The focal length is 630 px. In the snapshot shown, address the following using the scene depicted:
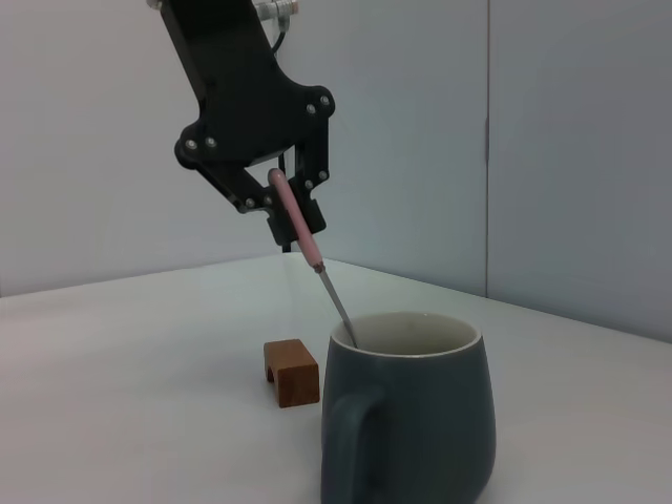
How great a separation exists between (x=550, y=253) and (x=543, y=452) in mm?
310

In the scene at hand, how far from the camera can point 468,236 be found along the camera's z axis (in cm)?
73.9

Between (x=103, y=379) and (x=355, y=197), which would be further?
(x=355, y=197)

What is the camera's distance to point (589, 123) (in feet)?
1.966

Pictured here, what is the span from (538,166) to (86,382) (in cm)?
46.7

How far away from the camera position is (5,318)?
27.30 inches

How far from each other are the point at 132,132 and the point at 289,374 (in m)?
0.538

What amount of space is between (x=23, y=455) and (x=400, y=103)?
1.867 ft

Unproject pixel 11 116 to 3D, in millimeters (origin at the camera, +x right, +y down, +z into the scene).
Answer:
(-399, -165, 772)

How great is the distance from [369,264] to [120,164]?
0.361m

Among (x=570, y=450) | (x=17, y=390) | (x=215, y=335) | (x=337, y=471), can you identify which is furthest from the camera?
(x=215, y=335)

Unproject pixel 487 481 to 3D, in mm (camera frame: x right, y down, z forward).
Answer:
(74, 117, 328)

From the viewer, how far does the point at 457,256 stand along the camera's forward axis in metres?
0.757

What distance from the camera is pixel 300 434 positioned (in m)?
0.413

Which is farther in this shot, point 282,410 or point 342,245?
point 342,245

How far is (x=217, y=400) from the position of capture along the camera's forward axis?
46.6 cm

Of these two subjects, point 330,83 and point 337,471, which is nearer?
point 337,471

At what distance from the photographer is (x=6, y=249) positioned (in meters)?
0.794

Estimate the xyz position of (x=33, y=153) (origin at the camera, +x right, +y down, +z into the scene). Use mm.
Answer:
(-382, -123, 792)

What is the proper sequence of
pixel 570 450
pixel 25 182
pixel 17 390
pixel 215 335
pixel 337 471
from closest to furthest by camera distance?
pixel 337 471 → pixel 570 450 → pixel 17 390 → pixel 215 335 → pixel 25 182

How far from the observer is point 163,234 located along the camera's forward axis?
0.903 metres

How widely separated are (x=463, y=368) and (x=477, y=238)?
1.451ft

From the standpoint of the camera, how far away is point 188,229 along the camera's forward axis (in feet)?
3.027
